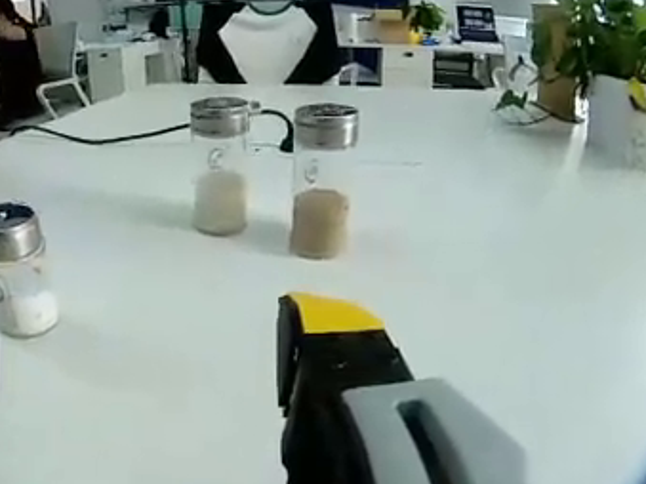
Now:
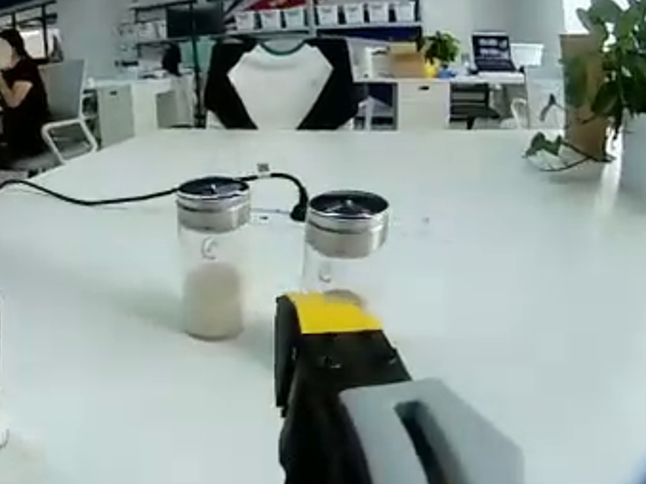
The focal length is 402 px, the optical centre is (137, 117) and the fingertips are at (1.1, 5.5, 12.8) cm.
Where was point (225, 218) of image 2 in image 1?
[230, 124]
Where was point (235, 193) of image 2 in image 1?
[238, 106]
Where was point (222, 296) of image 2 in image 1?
[228, 199]
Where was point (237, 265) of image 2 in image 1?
[240, 173]
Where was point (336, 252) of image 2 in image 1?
[318, 145]
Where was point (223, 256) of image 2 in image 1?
[228, 165]
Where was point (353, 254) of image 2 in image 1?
[332, 147]
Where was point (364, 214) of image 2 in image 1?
[340, 114]
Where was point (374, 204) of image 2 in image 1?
[348, 110]
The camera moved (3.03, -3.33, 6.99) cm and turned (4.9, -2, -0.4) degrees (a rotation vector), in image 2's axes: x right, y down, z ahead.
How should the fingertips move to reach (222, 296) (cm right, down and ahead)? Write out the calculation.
Same point in image 1: (228, 199)
Lens distortion: too large to triangulate
Depth ≈ 27.3 cm
Right of the camera ≈ 6.3 cm
Down from the camera ≈ 13.3 cm
From the fingertips = (right, down, depth) − fingertips = (6.3, 13.3, 27.3) − (1.1, 5.5, 12.8) = (5.2, 7.8, 14.5) cm
Between the fingers? no
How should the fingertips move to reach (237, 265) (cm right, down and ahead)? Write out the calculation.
Same point in image 1: (240, 173)
Lens distortion: too large to triangulate
Depth ≈ 27.3 cm
Right of the camera ≈ 7.3 cm
Down from the camera ≈ 10.8 cm
From the fingertips = (right, down, depth) − fingertips = (7.3, 10.8, 27.3) − (1.1, 5.5, 12.8) = (6.2, 5.3, 14.5) cm
Between the fingers? no
